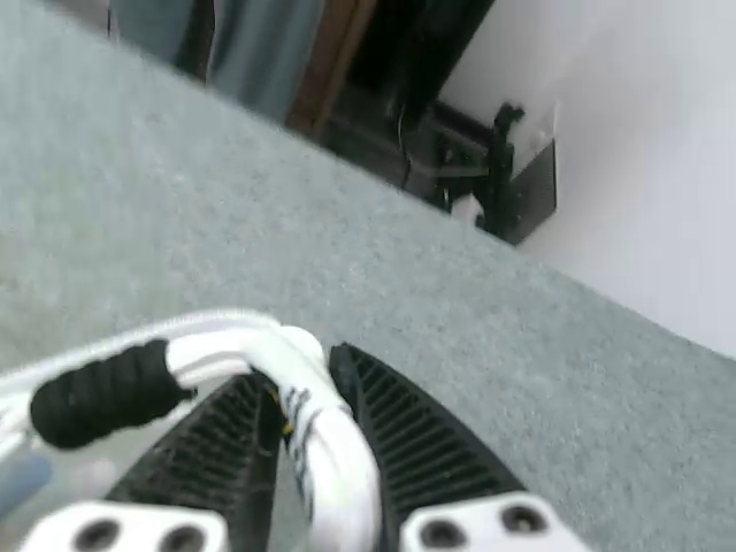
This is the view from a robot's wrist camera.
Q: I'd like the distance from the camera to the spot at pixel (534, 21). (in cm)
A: 149.8 centimeters
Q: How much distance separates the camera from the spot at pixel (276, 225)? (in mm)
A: 466 millimeters
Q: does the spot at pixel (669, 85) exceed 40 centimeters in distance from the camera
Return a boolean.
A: True
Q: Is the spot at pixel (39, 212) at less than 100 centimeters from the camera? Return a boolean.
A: True
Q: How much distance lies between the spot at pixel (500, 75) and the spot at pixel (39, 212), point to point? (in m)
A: 1.538 meters
